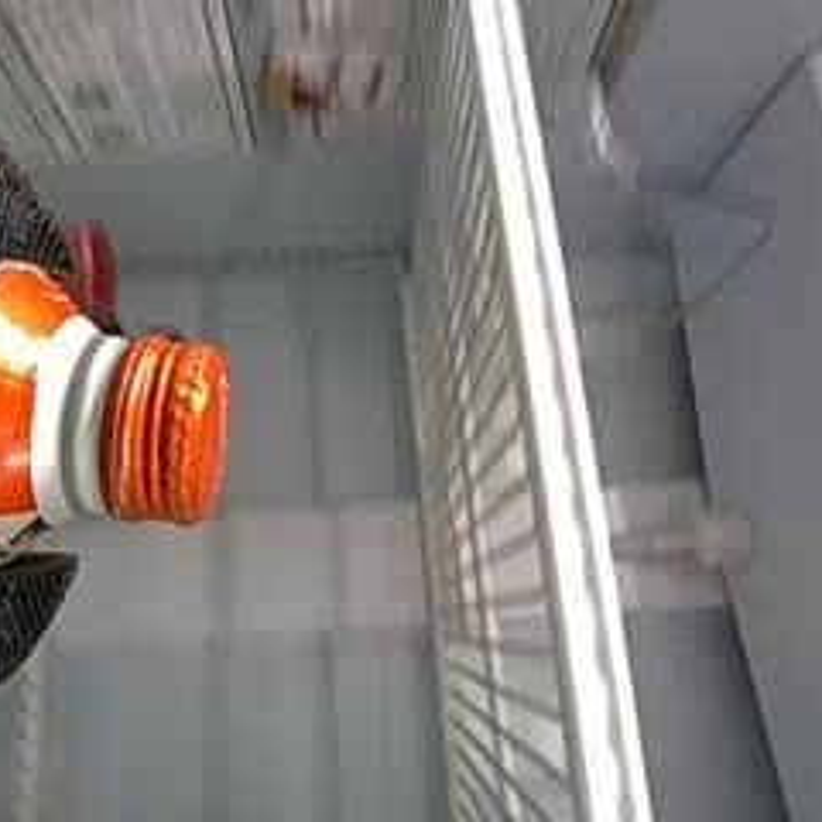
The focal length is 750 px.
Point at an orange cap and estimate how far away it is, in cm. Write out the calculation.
Location: (162, 436)
Edges: (159, 518), (171, 340)
Apparent size = √((171 - 159)² + (518 - 340)²) = 178 px
True size ≈ 3.7 cm
Distance from the camera = focal length · true size / apparent size = 750 · 3.7 / 178 = 15.6 cm
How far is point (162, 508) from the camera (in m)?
0.15
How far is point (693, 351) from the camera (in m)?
0.52
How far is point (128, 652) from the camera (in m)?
0.52
